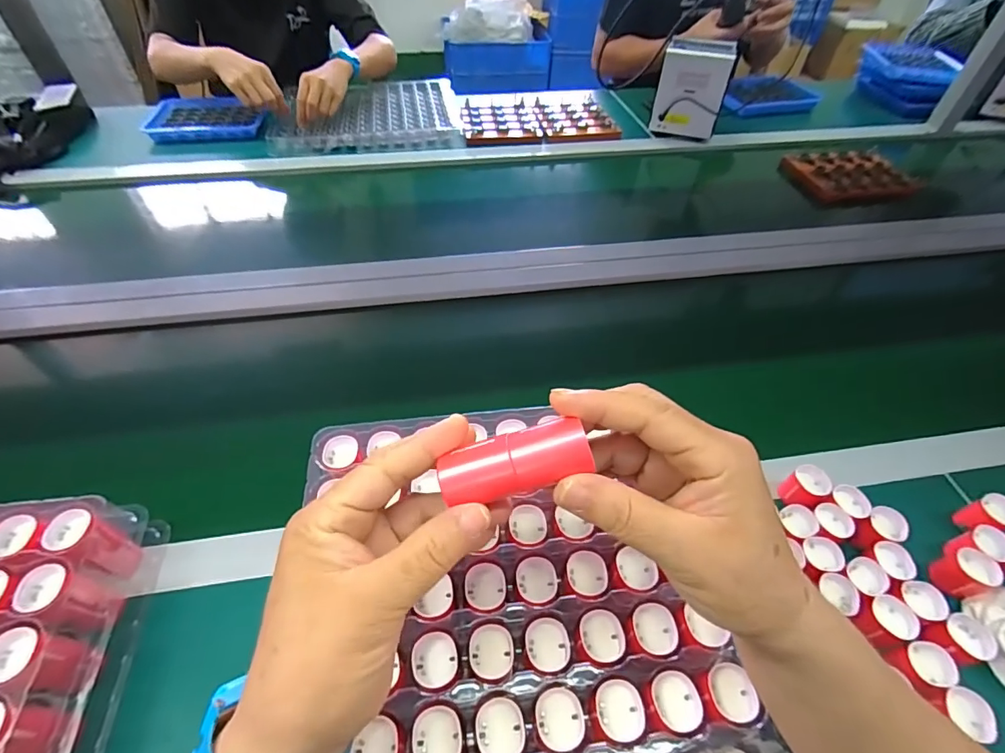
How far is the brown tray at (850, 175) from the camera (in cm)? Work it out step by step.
Edge pixels: (791, 184), (916, 179)
Physical size ≈ 23.0 cm
Size in pixels = √((916 - 791)² + (184 - 179)²) = 125 px
Focal length ≈ 480 px
Depth = focal length · physical size / size in pixels = 480 · 23.0 / 125 = 88.3 cm
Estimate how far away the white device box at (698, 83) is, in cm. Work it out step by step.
Edge pixels: (705, 40), (682, 138)
Physical size ≈ 19.5 cm
Size in pixels = √((705 - 682)² + (138 - 40)²) = 101 px
Depth = focal length · physical size / size in pixels = 480 · 19.5 / 101 = 92.7 cm
